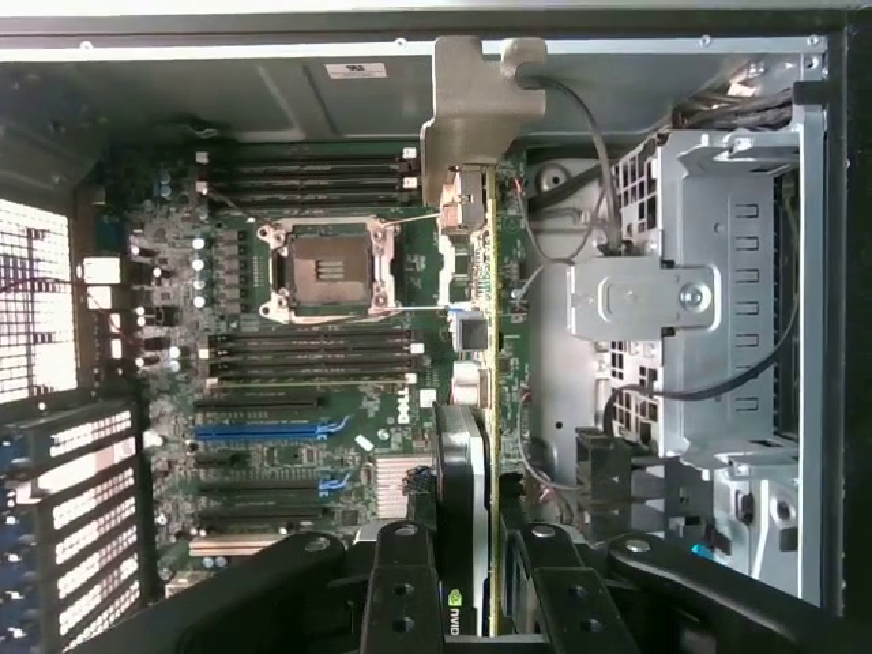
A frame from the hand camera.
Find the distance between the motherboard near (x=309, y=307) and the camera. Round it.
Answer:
Depth: 39 centimetres.
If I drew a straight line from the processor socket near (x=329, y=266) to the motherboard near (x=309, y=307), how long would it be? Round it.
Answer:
3 centimetres or so.
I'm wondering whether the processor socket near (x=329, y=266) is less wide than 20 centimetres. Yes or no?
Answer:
Yes.
